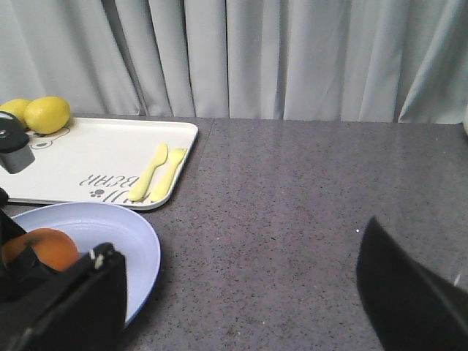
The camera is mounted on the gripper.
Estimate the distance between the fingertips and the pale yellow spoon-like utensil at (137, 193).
416 millimetres.

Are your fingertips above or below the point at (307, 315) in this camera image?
Above.

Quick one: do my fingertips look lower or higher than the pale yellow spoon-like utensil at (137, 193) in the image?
Lower.

